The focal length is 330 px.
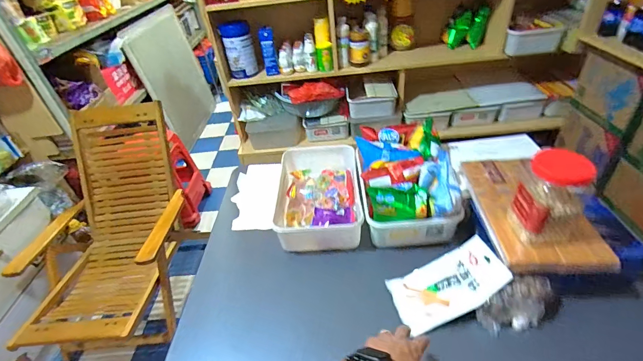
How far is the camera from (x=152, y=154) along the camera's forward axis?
1.54 meters

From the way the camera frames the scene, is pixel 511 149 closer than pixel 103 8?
Yes

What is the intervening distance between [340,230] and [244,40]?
3.330 ft

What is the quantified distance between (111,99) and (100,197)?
62.8 centimetres

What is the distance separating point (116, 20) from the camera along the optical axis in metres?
2.12

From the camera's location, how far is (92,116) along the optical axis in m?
1.55

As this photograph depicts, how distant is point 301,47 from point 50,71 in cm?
125.5

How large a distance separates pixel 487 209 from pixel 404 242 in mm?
203

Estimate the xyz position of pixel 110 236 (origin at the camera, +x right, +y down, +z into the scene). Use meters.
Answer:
(-1.009, 0.267, 1.578)

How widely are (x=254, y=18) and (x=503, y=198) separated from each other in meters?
1.19

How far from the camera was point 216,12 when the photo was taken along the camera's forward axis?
51.69 inches

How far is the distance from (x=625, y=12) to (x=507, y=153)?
65.7 cm

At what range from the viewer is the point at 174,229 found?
61.94 inches

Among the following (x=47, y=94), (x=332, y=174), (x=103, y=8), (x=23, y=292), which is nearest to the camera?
(x=332, y=174)

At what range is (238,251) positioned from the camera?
32.35 inches

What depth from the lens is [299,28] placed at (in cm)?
144.5

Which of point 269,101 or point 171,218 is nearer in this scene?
point 171,218

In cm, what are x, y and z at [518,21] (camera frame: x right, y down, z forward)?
(85.2, -69.1, 143.2)

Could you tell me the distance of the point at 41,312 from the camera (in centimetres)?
132.8

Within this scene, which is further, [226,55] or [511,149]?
[226,55]

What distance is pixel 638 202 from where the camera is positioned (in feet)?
3.84

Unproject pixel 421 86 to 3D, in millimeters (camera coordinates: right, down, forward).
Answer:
(508, -476, 1671)

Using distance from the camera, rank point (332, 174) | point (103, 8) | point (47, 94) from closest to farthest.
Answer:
1. point (332, 174)
2. point (47, 94)
3. point (103, 8)
